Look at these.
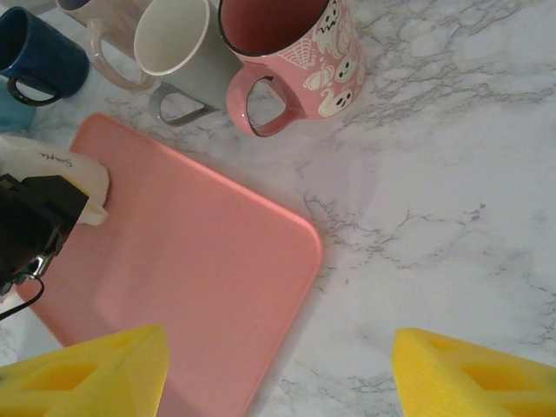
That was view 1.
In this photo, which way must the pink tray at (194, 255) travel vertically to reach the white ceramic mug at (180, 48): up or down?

up

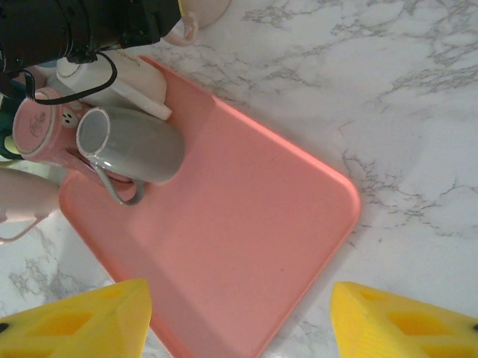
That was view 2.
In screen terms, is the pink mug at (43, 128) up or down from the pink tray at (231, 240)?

up

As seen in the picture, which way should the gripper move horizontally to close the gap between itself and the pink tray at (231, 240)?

left

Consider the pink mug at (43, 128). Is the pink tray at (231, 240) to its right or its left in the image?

right

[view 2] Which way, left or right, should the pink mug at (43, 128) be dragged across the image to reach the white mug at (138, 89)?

right

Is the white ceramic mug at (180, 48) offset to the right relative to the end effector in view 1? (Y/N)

N

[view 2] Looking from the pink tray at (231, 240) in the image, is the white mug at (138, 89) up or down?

up

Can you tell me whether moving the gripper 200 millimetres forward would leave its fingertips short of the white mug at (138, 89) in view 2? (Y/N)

Y

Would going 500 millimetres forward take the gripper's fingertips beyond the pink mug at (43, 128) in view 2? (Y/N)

Y

